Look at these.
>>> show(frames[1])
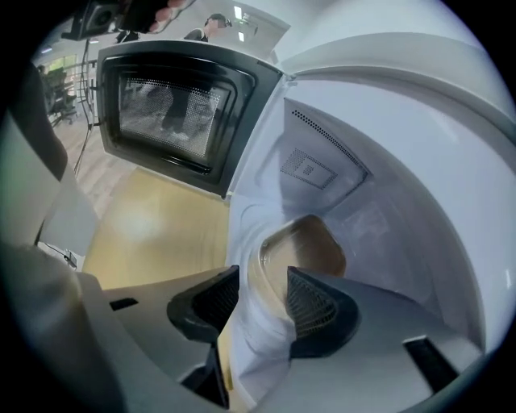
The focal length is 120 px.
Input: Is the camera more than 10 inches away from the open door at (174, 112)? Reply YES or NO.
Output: NO
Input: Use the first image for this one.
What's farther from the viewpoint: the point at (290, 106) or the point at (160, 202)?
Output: the point at (160, 202)
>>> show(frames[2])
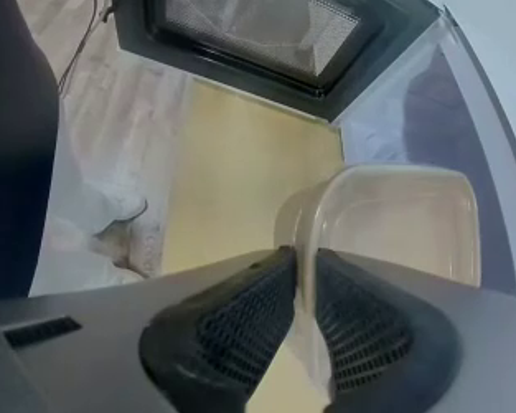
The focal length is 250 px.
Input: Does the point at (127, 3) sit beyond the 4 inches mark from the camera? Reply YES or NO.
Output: YES
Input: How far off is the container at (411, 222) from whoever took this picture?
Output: 5.7 inches
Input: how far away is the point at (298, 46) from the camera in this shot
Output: 9.8 inches
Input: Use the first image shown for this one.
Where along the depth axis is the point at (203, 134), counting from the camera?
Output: 6.7 inches
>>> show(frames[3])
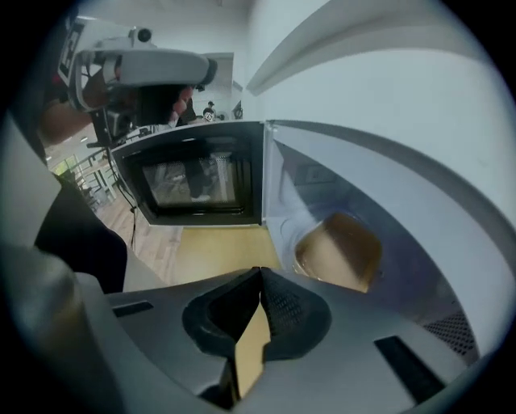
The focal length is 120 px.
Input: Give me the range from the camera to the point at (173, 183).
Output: 9.4 inches
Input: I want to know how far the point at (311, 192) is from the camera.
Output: 12.0 inches
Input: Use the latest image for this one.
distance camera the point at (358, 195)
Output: 11.3 inches
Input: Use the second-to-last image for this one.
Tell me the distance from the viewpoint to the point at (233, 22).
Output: 9.2 inches
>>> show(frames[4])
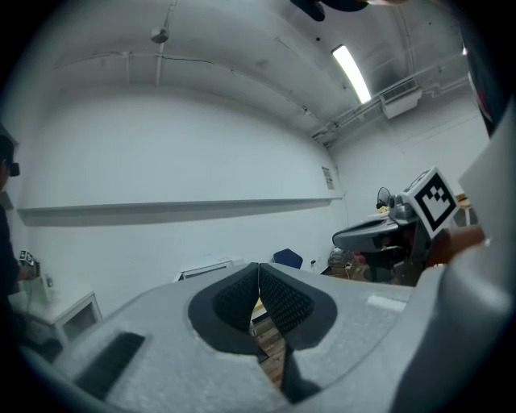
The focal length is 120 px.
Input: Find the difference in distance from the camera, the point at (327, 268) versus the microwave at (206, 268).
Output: 52.1 inches
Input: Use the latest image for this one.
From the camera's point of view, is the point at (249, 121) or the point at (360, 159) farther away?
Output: the point at (360, 159)
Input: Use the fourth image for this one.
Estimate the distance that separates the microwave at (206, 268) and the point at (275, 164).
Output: 58.0 inches
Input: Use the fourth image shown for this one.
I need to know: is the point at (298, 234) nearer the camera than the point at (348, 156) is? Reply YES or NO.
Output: YES
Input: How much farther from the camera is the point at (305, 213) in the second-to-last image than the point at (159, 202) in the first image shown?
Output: 4.3 inches
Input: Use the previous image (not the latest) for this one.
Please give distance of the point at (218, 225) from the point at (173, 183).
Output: 5.9 inches
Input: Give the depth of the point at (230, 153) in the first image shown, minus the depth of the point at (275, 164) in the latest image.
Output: -57.5 inches
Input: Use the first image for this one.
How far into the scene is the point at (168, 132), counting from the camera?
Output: 6.5 inches
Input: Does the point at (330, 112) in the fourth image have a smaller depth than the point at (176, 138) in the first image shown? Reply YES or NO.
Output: NO
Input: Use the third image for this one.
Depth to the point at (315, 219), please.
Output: 11.4 inches
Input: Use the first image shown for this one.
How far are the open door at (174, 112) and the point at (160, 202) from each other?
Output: 6.3 inches
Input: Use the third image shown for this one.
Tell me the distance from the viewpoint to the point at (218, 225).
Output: 12.1 inches
